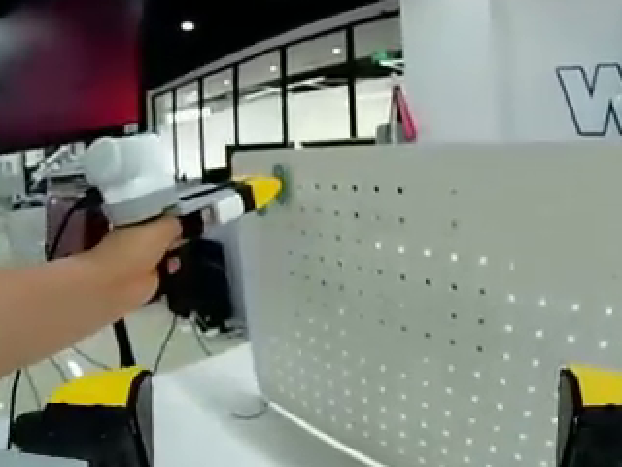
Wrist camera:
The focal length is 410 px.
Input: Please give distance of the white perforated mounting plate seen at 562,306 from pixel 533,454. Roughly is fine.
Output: distance from the white perforated mounting plate seen at 562,306 to pixel 533,454 is roughly 6 inches
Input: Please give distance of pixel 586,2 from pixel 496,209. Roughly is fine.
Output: distance from pixel 586,2 to pixel 496,209 is roughly 104 inches
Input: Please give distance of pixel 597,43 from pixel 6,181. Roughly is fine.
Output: distance from pixel 597,43 to pixel 6,181 is roughly 243 inches
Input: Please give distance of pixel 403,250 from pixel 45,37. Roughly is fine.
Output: distance from pixel 403,250 to pixel 45,37 is roughly 33 inches
